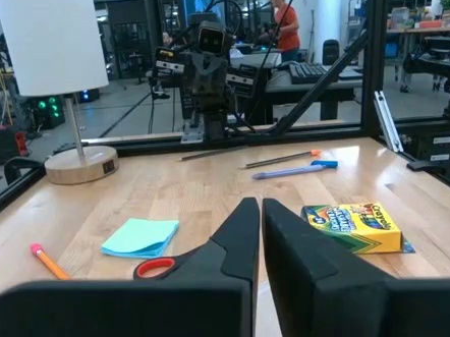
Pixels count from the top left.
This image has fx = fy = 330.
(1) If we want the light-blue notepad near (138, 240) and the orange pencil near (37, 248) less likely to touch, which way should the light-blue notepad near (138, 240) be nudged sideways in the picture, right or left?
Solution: right
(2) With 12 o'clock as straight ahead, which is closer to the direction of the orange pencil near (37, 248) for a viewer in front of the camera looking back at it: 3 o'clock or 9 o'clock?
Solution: 3 o'clock
